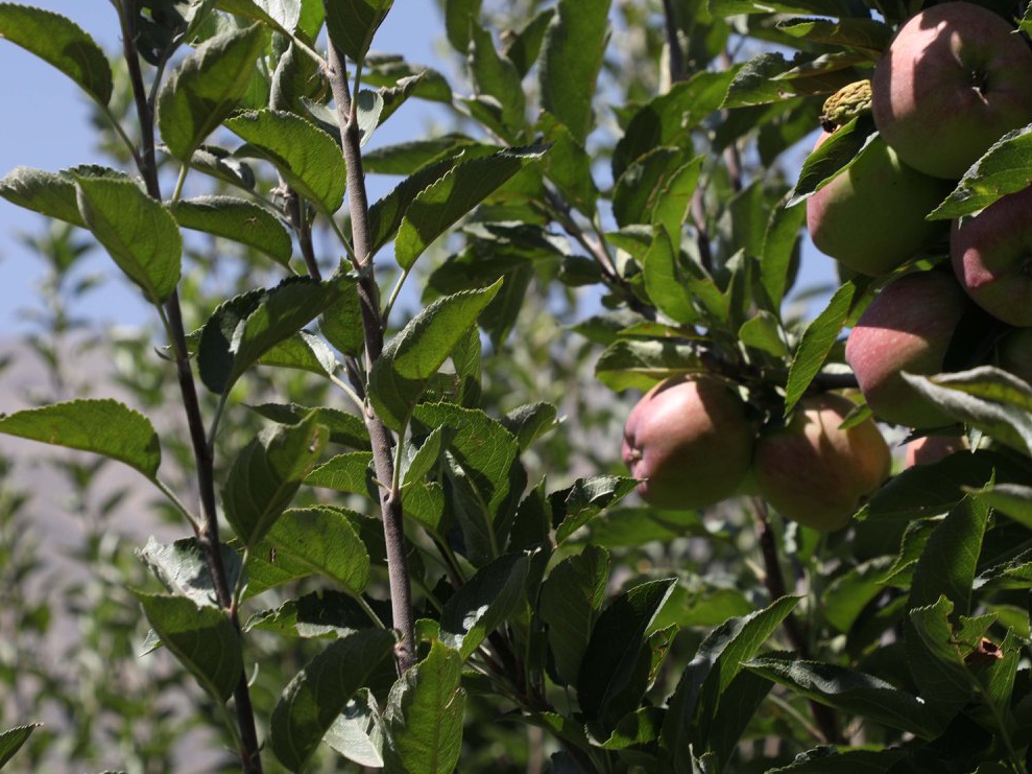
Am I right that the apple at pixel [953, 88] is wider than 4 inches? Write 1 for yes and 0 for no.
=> 0
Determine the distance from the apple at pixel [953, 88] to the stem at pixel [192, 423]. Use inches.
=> From the apple at pixel [953, 88] to the stem at pixel [192, 423] it is 15.1 inches.
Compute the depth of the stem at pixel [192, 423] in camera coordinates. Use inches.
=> Looking through the camera, the stem at pixel [192, 423] is about 31.9 inches away.
